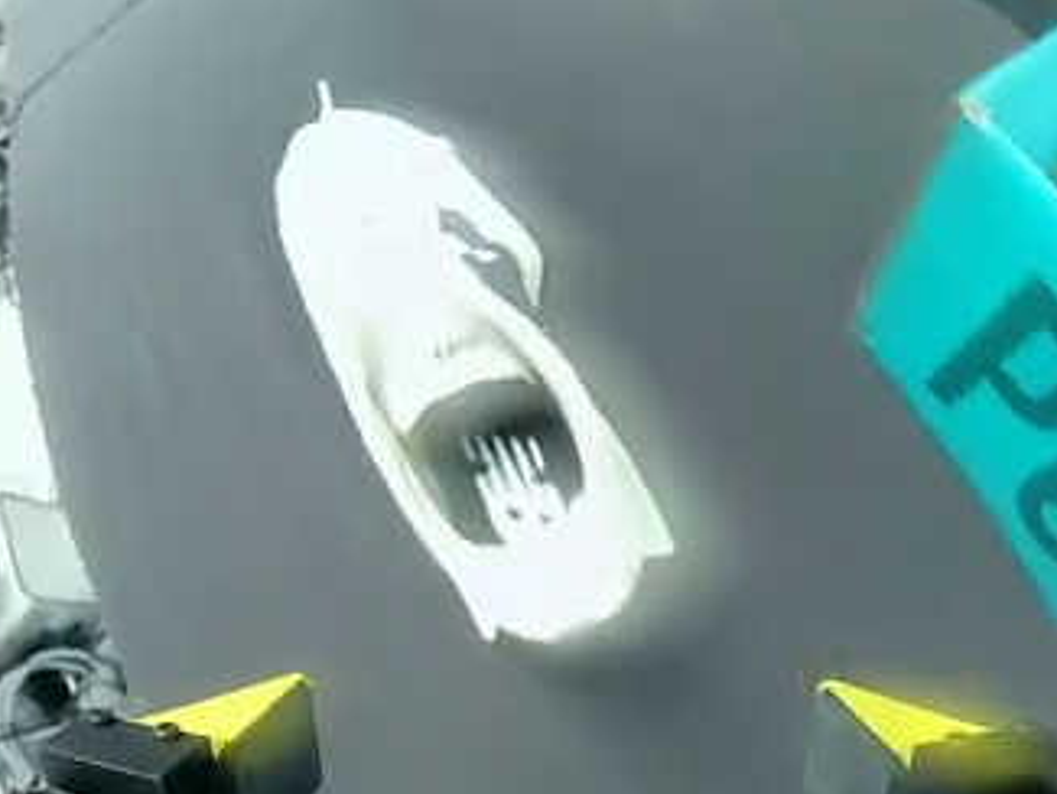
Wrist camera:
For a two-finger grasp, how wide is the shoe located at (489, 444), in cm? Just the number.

7.6

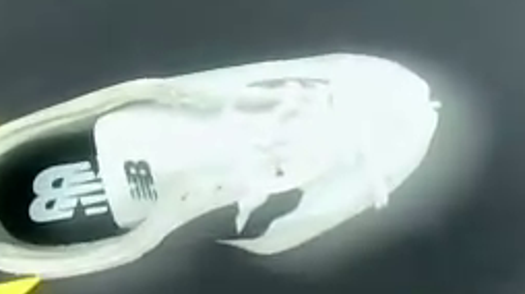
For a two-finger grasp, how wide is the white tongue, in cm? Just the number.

5.7

